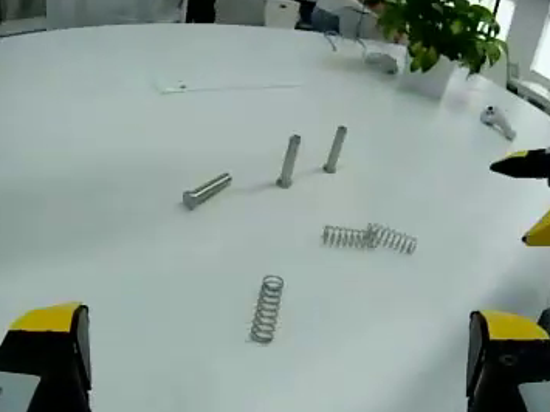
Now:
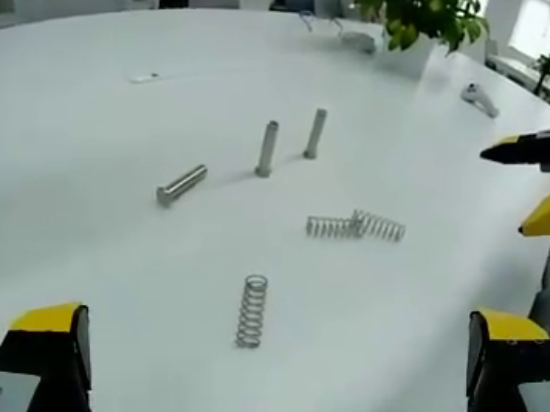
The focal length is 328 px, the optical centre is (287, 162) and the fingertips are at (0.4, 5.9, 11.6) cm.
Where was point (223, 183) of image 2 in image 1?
[245, 192]
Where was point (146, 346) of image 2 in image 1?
[160, 341]
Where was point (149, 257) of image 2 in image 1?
[169, 258]
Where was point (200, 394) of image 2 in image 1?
[211, 389]
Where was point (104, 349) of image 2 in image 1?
[115, 345]
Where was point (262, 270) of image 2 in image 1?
[279, 271]
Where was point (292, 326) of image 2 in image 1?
[305, 330]
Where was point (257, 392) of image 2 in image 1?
[268, 389]
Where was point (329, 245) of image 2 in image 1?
[344, 254]
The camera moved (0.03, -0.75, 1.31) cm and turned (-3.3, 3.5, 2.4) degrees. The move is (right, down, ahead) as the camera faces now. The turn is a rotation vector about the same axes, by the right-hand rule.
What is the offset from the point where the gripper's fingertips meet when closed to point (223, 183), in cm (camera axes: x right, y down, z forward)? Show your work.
Same point in image 1: (245, 192)
Lens distortion: small
With the camera's turn undone = (245, 192) rotated by (3.3, -3.5, -2.4) degrees = (226, 175)
Parallax in y = 175 - 183 = -8 px, too small to triangulate
Depth by eye: about 31.4 cm
Right of the camera = (x - centre x) * depth / focal length = (223 - 287) * 31.4 / 328 = -6.1 cm
Down from the camera = (y - centre y) * depth / focal length = (183 - 162) * 31.4 / 328 = 2.0 cm
Offset = (right, down, depth) - fingertips = (-6.1, 2.0, 31.4) - (0.4, 5.9, 11.6) = (-6.5, -3.9, 19.8) cm
Between the fingers? no
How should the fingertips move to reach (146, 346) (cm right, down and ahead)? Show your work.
Same point in image 1: (160, 341)
Lens distortion: too large to triangulate
Depth by eye: about 16.7 cm
Right of the camera: about -8.7 cm
Down from the camera: about 11.4 cm
Offset = (right, down, depth) - fingertips = (-8.7, 11.4, 16.7) - (0.4, 5.9, 11.6) = (-9.1, 5.5, 5.1) cm
Between the fingers? no
